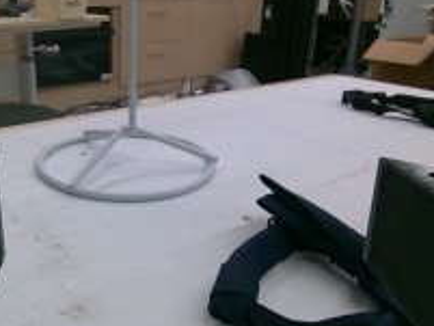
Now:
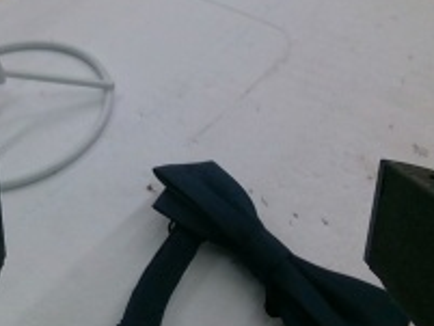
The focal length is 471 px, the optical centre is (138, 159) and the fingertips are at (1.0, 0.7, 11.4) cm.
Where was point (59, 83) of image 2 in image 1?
[172, 146]
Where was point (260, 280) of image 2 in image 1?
[351, 274]
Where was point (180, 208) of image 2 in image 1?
[283, 208]
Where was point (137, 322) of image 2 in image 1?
[240, 267]
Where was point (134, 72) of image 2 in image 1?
[233, 160]
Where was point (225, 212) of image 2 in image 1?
[325, 217]
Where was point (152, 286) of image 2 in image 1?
[254, 250]
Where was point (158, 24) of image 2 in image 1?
[254, 140]
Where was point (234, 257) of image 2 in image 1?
[326, 261]
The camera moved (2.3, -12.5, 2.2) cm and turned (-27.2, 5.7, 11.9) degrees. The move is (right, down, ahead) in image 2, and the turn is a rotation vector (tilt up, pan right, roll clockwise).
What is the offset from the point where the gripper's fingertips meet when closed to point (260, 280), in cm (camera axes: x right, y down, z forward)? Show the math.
In image 1: (351, 274)
Lens distortion: small
Corrected for the turn = (351, 274) rotated by (27.2, -5.7, -11.9) degrees = (295, 6)
Disparity in y = 6 - 280 = -274 px
Pixels from centre = 6 - 159 = -153 px
Depth = (focal length * move down - pixels from centre * move ahead) / disparity = (471 * (-12.5) - (-153) * 2.2) / (-274) = (-5887.5 - (-336.6)) / (-274) = -5550.9 / (-274) = 20.3 cm
Right of the camera = (x - centre x) * depth / focal length = (260 - 138) * 20.3 / 471 = 5.3 cm
Down from the camera = (y - centre y) * depth / focal length = (280 - 159) * 20.3 / 471 = 5.2 cm
From the fingertips = (right, down, depth) - fingertips = (5.3, 5.2, 20.3) - (1.0, 0.7, 11.4) = (4.3, 4.5, 8.9) cm
Would closing now pinch that exact spot? no
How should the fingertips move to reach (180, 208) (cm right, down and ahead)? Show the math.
In image 1: (283, 208)
Lens distortion: small
Corrected for the turn = (283, 208) rotated by (27.2, -5.7, -11.9) degrees = (225, -50)
Disparity in y = -50 - 208 = -258 px
Pixels from centre = -50 - 159 = -209 px
Depth = (focal length * move down - pixels from centre * move ahead) / disparity = (471 * (-12.5) - (-209) * 2.2) / (-258) = (-5887.5 - (-459.8)) / (-258) = -5427.7 / (-258) = 21.0 cm
Right of the camera = (x - centre x) * depth / focal length = (180 - 138) * 21.0 / 471 = 1.9 cm
Down from the camera = (y - centre y) * depth / focal length = (208 - 159) * 21.0 / 471 = 2.2 cm
From the fingertips = (right, down, depth) - fingertips = (1.9, 2.2, 21.0) - (1.0, 0.7, 11.4) = (0.9, 1.5, 9.6) cm
Would closing now pinch that exact spot? no
